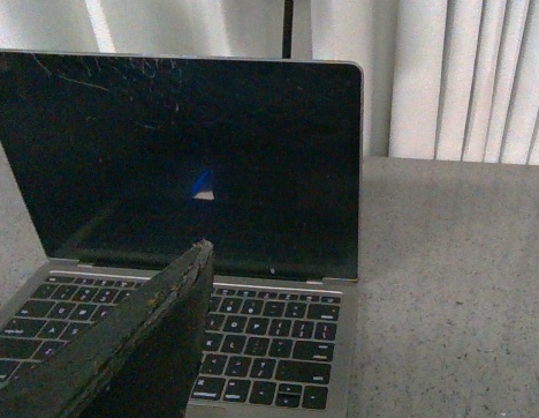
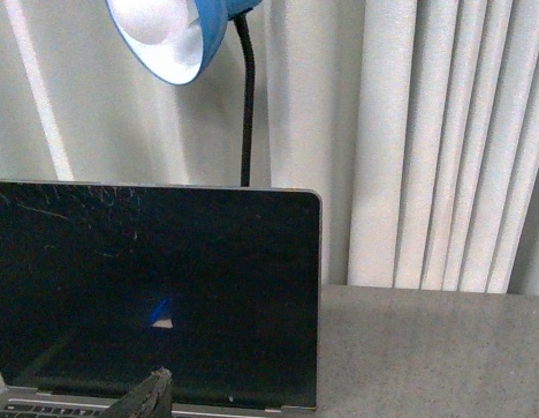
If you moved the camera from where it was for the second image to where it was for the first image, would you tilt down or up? down
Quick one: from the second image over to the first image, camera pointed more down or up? down
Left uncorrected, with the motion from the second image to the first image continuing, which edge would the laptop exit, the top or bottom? top
